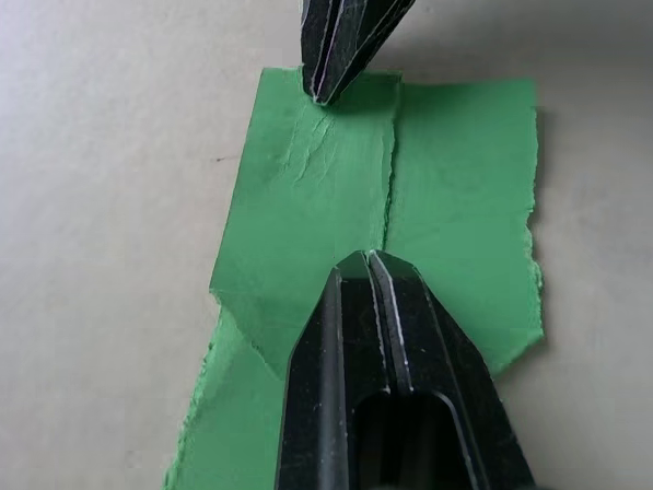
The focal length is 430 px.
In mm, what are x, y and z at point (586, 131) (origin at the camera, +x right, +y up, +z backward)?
(79, 34, -128)

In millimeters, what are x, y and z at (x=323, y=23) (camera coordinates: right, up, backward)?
(-1, 60, -116)

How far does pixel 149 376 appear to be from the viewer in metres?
0.095

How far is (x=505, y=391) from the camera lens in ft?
0.308

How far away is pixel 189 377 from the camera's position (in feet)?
0.310

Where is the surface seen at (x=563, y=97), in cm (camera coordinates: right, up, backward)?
(7.5, 4.7, -13.4)

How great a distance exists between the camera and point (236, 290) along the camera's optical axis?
103mm

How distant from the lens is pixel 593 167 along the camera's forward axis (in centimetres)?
12.2

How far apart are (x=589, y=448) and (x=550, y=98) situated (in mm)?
101

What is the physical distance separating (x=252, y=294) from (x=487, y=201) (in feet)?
0.217

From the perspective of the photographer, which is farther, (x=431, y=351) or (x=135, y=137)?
(x=135, y=137)

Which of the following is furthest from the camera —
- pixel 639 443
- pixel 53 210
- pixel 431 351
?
pixel 53 210

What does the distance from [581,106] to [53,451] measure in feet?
0.545

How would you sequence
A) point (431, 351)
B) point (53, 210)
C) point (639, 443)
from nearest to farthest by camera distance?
point (431, 351)
point (639, 443)
point (53, 210)

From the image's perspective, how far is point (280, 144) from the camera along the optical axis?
123mm

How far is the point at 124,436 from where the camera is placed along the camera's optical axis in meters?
0.089

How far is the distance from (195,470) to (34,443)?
34mm

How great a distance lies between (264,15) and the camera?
0.149 m

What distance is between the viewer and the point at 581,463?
88 mm

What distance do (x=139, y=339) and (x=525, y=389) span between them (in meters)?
0.087

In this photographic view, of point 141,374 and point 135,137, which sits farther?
point 135,137

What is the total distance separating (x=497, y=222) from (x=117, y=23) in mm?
139

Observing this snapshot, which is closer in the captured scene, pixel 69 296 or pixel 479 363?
pixel 479 363
